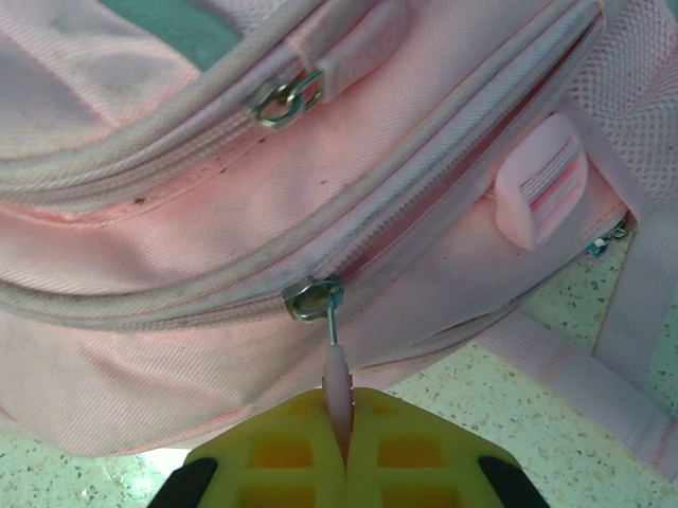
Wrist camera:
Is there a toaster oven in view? No.
